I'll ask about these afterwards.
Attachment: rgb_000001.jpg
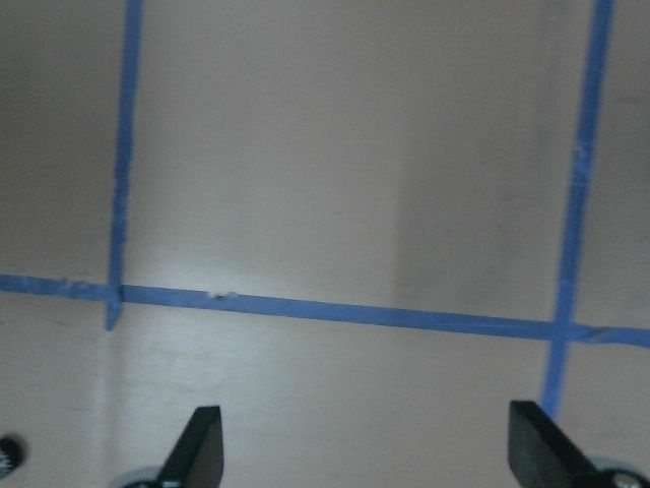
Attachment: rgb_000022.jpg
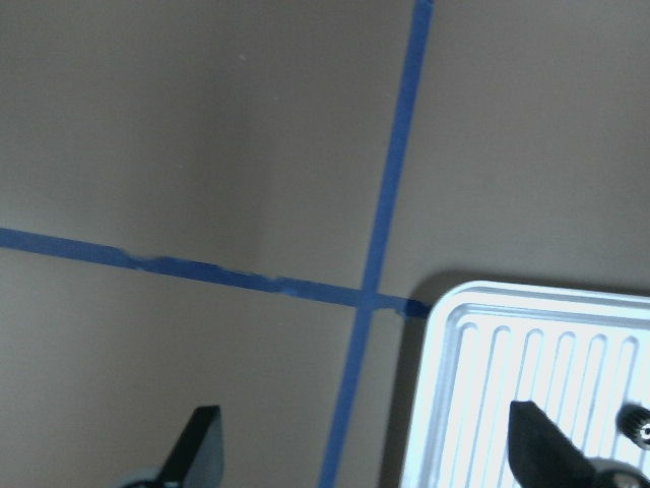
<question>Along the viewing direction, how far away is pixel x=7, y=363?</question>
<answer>0.251 m</answer>
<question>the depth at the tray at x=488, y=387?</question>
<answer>0.277 m</answer>
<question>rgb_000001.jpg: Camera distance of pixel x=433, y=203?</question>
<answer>0.251 m</answer>
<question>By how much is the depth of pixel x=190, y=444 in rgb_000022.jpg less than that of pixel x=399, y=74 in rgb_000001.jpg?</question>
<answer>0.126 m</answer>
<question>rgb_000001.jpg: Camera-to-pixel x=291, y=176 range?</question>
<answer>0.256 m</answer>
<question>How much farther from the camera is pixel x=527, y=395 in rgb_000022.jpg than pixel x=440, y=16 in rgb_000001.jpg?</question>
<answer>0.037 m</answer>
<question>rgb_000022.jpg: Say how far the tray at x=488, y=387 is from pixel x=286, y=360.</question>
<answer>0.120 m</answer>
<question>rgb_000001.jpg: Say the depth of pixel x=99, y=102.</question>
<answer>0.263 m</answer>
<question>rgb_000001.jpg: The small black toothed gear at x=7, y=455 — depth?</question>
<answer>0.281 m</answer>
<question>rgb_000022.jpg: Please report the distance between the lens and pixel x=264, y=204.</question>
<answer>0.257 m</answer>
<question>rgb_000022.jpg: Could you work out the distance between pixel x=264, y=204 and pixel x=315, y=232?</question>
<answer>0.032 m</answer>
